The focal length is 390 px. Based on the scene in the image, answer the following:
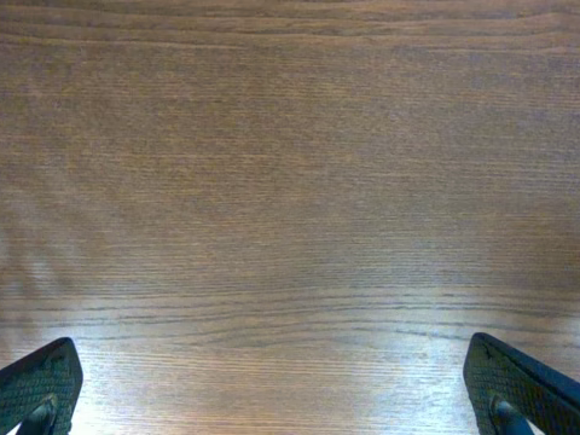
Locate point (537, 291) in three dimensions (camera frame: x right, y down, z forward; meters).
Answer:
(0.143, 0.043, 0.231)

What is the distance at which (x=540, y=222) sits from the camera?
21.8 centimetres

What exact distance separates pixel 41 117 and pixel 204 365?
16.9cm

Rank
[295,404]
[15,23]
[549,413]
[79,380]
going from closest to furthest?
1. [549,413]
2. [79,380]
3. [15,23]
4. [295,404]

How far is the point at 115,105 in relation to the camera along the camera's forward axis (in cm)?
19.5

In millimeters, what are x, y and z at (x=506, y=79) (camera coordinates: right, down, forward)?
(106, -68, 195)

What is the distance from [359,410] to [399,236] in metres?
0.121

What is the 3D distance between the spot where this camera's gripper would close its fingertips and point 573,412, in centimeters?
5.9

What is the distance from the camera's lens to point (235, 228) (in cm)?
21.6

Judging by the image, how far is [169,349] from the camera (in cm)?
23.9

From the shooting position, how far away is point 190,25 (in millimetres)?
185

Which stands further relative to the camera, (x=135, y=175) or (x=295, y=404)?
(x=295, y=404)

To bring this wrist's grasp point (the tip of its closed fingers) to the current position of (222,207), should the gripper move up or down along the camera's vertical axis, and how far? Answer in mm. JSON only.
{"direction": "up", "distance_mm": 39}

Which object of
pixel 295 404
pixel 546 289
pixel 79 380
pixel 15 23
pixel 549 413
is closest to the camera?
pixel 549 413

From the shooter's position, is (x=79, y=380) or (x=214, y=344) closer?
(x=79, y=380)

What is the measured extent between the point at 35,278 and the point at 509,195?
27.1 cm

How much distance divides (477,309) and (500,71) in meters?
0.132

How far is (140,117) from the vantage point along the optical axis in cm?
19.8

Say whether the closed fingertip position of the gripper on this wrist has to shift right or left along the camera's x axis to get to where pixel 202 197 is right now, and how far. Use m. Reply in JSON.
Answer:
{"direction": "left", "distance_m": 0.043}

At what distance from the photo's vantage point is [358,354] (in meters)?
0.242

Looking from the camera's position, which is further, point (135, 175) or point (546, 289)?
point (546, 289)

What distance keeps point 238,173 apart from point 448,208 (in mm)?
115

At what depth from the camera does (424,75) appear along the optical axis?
194mm

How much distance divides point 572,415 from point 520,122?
0.174 meters

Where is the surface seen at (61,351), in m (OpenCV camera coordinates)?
(-0.051, 0.030, 0.085)

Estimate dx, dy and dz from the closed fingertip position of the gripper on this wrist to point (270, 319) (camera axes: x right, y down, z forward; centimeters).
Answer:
(-0.7, 2.7, 13.9)

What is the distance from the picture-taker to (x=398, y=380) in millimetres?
248
